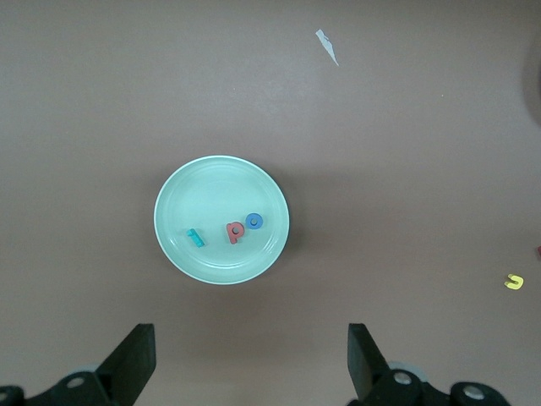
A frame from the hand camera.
Tell me the distance between the camera and the spot at (332, 132). Tell me briefly. -> 48.1 centimeters from the camera.
camera to the spot at (353, 308) distance pls
Tell me briefly. -> 55.0 centimeters.
What distance separates the spot at (91, 111) from the spot at (332, 132)? Tell me briefly. -> ~34.8 centimeters
Camera distance of the spot at (68, 237)? Tell me briefly. -> About 50.8 centimeters.
Where along the depth axis is the spot at (91, 111), counting from the camera? Tell me briefly. -> Estimated at 46.5 centimeters.
